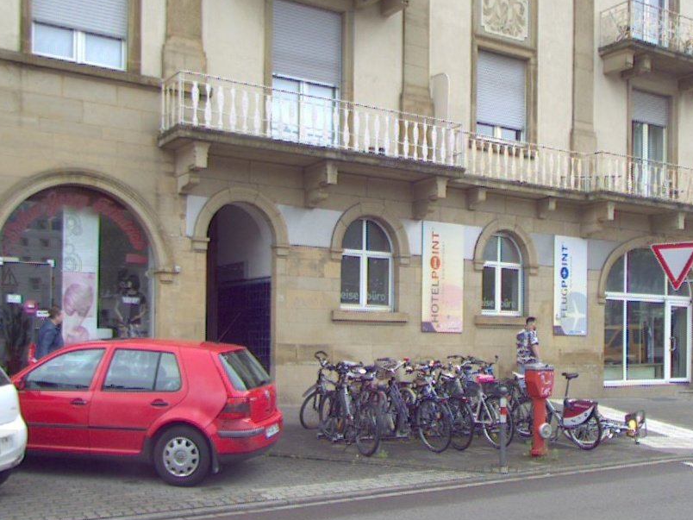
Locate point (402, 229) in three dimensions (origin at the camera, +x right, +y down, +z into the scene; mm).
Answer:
(1120, -568, 17367)

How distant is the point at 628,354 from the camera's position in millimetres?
26226

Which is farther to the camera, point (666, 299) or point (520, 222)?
point (666, 299)

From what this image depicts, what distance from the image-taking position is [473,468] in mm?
9808

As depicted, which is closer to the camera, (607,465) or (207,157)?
(607,465)

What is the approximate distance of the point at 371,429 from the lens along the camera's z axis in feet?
34.5

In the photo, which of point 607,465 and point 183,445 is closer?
point 183,445

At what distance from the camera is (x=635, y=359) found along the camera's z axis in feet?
71.3

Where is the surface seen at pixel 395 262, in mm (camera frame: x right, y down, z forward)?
(995, 65, 17390)

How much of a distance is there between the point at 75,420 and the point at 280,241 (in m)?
7.43

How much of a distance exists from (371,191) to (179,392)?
9142mm

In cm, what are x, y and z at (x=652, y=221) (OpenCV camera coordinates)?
(765, -91, 2151)

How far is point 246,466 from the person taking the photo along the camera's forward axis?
942 cm

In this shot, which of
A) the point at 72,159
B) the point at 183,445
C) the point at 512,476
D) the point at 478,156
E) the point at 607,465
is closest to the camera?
the point at 183,445

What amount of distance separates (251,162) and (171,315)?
310cm

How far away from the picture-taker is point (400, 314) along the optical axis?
678 inches

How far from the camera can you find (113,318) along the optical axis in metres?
18.2

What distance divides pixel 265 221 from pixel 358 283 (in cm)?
242

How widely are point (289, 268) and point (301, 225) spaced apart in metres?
0.83

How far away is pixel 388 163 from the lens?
1622 cm

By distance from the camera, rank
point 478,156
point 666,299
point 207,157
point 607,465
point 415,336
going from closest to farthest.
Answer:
point 607,465 → point 207,157 → point 415,336 → point 478,156 → point 666,299

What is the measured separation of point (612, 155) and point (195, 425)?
1417 cm

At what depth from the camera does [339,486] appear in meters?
8.73
